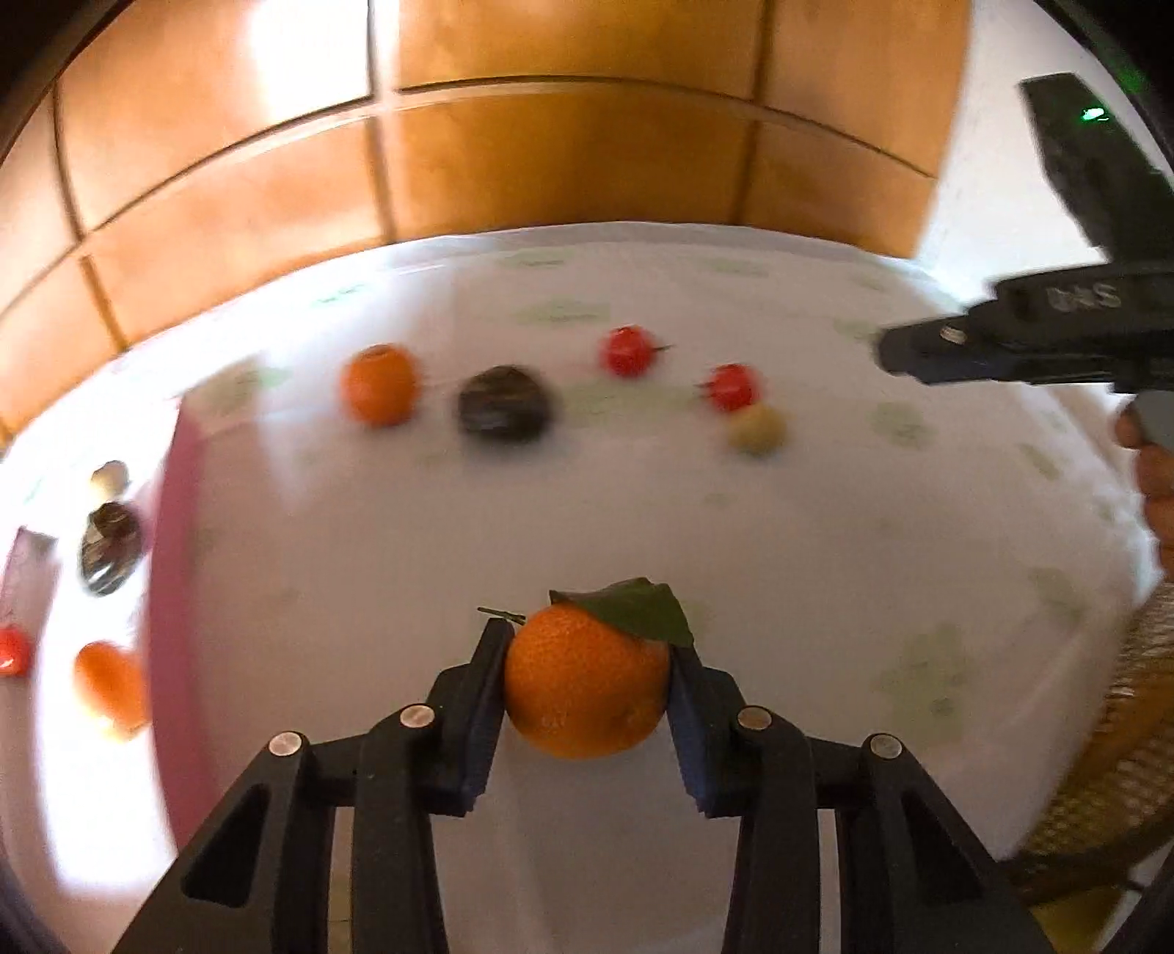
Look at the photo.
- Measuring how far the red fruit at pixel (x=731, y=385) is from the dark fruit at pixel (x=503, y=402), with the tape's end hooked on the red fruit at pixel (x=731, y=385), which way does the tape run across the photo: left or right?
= left
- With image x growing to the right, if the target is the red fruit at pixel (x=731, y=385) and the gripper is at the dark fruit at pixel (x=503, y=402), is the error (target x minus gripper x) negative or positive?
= positive
